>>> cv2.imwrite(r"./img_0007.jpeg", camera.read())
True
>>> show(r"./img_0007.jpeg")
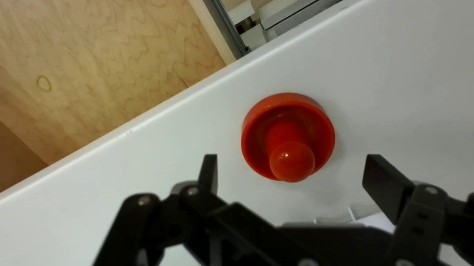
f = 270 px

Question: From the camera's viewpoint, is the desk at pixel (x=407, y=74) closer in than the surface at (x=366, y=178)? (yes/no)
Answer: no

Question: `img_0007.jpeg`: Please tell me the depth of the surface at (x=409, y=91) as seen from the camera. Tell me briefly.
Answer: About 21.2 cm.

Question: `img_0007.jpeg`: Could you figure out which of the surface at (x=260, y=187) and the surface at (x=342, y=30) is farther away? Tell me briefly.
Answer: That would be the surface at (x=260, y=187).

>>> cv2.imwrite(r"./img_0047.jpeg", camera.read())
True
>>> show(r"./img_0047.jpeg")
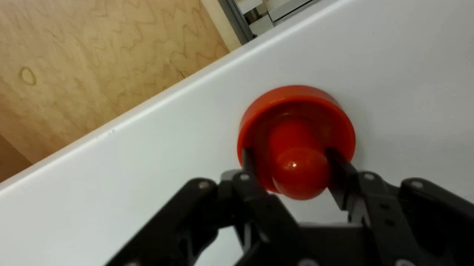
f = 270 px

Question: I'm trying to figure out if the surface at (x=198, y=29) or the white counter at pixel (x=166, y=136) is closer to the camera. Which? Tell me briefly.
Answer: The white counter at pixel (x=166, y=136) is closer to the camera.

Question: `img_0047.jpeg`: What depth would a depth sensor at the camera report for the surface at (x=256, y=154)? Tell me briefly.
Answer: I'd estimate 17.5 cm.

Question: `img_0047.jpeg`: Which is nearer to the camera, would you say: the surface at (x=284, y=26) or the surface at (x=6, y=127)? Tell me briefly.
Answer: I'd say the surface at (x=284, y=26).

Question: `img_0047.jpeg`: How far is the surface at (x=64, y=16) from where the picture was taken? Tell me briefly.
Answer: The camera is 31.4 cm from the surface at (x=64, y=16).

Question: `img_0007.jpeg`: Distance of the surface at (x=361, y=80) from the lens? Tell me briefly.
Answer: Somewhere near 20.8 cm.

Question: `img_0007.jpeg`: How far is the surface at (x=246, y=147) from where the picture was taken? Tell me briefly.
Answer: It's about 22.2 cm away.

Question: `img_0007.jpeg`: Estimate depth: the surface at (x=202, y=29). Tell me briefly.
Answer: Its depth is about 34.9 cm.

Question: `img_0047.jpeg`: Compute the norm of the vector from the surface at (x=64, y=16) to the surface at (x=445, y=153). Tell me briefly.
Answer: It's about 39.8 cm.

